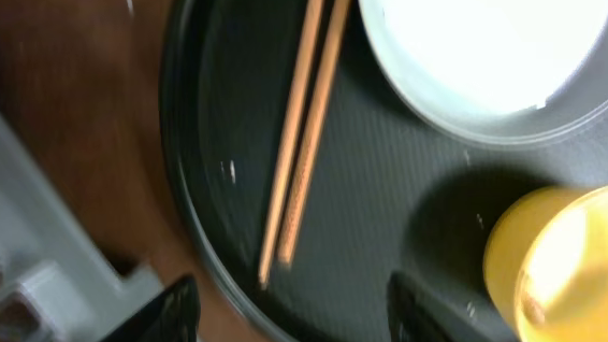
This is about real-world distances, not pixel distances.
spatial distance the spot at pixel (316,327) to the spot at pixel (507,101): 188 mm
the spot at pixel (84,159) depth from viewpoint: 197 mm
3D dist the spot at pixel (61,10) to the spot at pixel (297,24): 128 mm
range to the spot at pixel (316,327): 228 mm
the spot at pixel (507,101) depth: 218 mm
